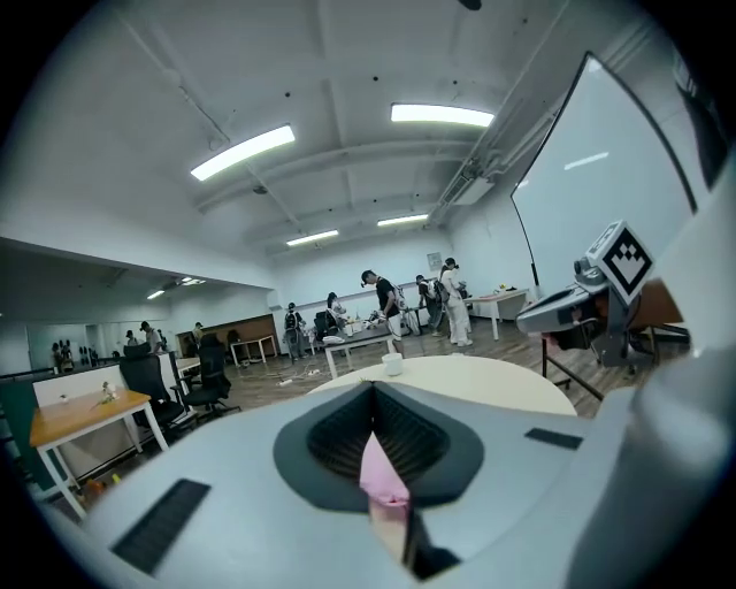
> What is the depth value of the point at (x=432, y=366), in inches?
Depth: 32.0 inches.
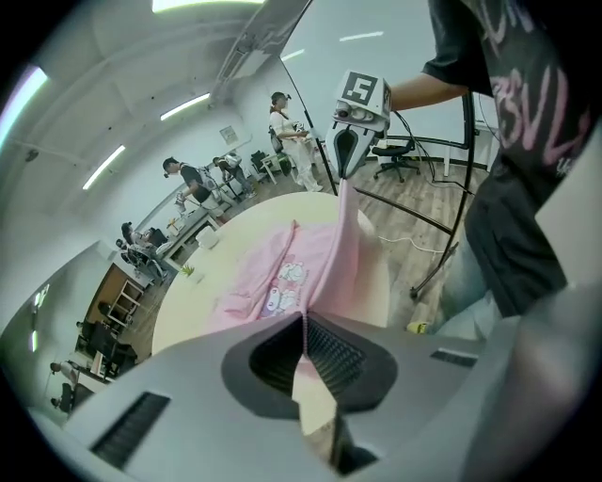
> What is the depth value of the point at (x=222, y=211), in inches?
Depth: 85.6 inches.
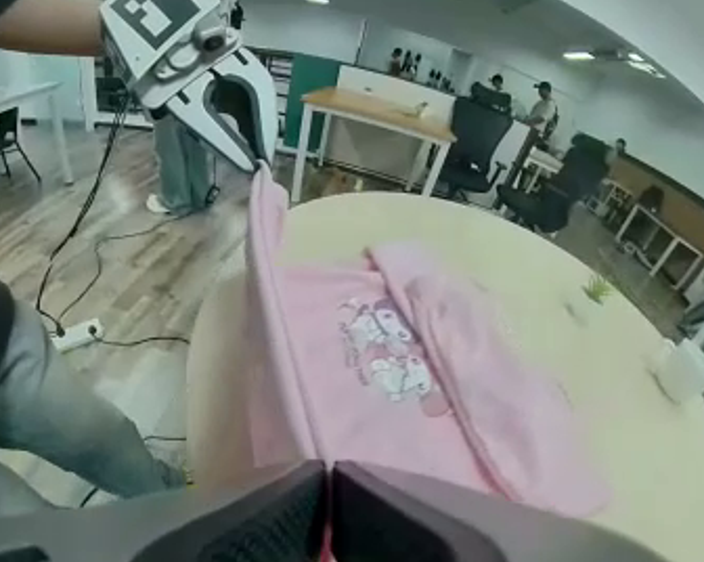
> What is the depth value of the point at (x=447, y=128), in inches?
Depth: 85.1 inches.
